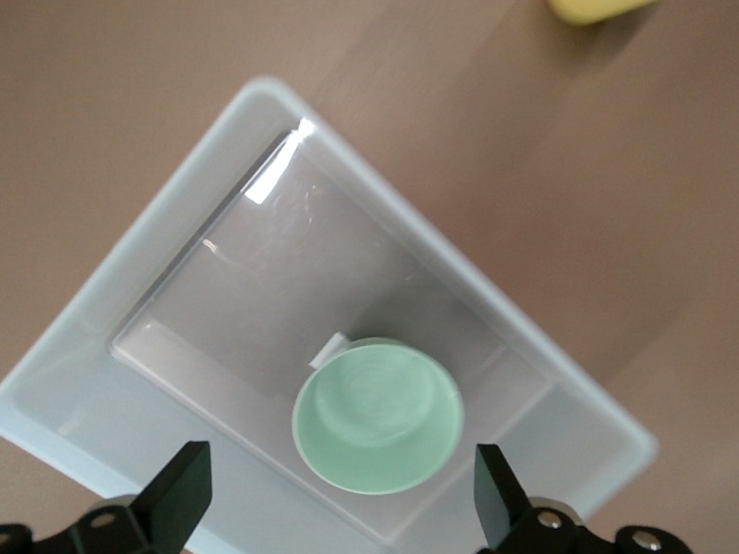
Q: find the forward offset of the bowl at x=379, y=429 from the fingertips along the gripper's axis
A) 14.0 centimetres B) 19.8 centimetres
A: B
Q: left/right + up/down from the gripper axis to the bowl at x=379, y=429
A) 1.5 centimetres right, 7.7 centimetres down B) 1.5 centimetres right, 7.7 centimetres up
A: A
